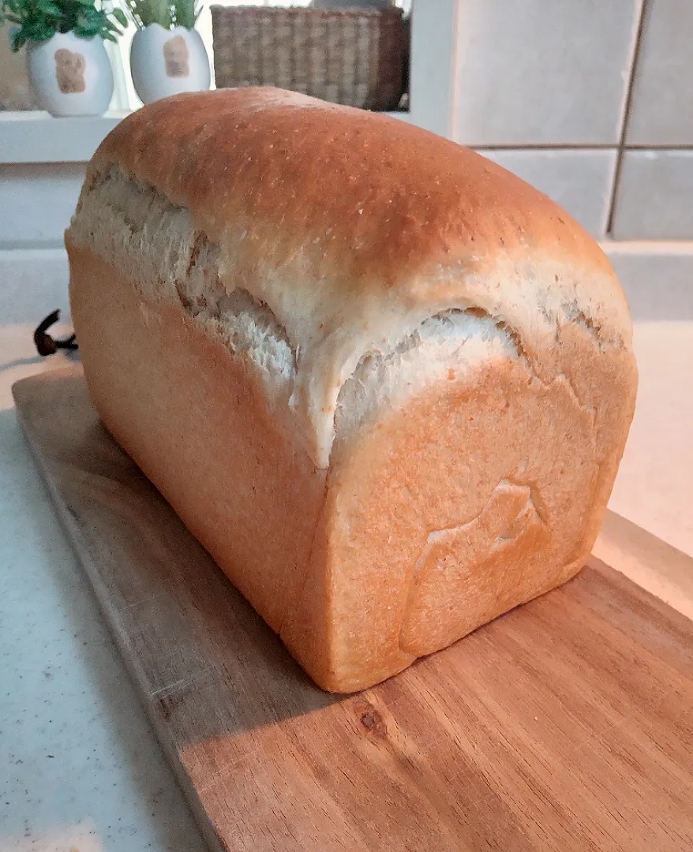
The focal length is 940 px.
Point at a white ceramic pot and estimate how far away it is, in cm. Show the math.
Location: (70, 75)
Endpoints: (27, 45), (109, 102)
Size in pixels = sqrt((109 - 27)^2 + (102 - 45)^2) = 100 px
Real size: about 8.7 cm
Depth = focal length * real size / size in pixels = 940 * 8.7 / 100 = 81.8 cm
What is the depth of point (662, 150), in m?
0.871
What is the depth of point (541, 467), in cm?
53.0
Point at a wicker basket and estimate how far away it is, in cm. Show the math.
Location: (313, 52)
Endpoints: (215, 40), (404, 64)
Size in pixels = sqrt((404 - 215)^2 + (64 - 40)^2) = 191 px
Real size: about 16.6 cm
Depth = focal length * real size / size in pixels = 940 * 16.6 / 191 = 81.7 cm
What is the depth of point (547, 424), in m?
0.520
